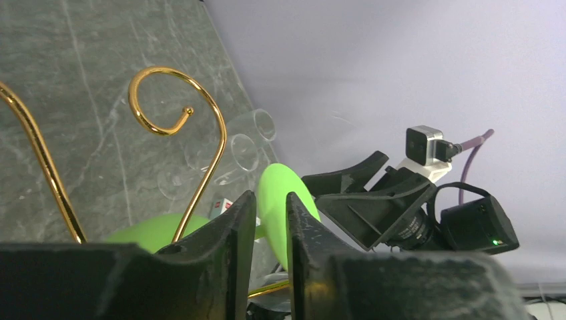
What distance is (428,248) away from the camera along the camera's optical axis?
352 millimetres

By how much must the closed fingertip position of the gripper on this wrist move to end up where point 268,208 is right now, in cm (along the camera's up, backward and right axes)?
(-0.8, -0.9, -0.1)

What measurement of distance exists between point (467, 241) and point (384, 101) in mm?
422

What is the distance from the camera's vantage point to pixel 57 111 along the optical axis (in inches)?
15.77

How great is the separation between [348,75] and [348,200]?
1.546 feet

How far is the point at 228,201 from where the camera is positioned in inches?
22.73

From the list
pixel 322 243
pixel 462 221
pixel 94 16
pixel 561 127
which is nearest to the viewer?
pixel 322 243

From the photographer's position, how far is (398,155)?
707 millimetres

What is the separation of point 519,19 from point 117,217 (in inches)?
30.38

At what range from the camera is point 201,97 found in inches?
25.17

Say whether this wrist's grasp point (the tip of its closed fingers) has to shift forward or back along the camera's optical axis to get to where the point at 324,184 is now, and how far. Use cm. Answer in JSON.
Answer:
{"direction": "forward", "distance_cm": 20.5}

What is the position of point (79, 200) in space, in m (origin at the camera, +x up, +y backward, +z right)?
(-0.053, -0.391, -0.278)

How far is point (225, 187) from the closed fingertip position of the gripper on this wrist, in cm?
48.9

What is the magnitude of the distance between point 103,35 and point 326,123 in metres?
0.517

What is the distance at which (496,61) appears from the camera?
0.560m

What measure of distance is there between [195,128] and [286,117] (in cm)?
28.8

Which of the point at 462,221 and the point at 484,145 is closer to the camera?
the point at 462,221

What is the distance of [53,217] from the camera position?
1.188ft

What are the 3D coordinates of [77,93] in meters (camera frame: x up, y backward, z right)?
(0.104, -0.429, -0.308)

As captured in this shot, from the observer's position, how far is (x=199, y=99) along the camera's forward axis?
24.86 inches

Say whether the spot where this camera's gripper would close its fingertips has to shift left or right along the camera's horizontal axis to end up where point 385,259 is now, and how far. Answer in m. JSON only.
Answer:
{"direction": "right", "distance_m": 0.018}

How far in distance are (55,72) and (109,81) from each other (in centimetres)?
7.7

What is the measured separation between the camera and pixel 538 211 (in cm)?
61.9

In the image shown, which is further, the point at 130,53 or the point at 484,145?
the point at 484,145

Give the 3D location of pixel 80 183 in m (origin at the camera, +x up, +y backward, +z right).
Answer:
(-0.030, -0.397, -0.281)

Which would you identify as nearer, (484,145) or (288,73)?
(484,145)

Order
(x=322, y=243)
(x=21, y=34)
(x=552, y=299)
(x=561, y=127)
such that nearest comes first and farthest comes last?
(x=322, y=243) → (x=21, y=34) → (x=561, y=127) → (x=552, y=299)
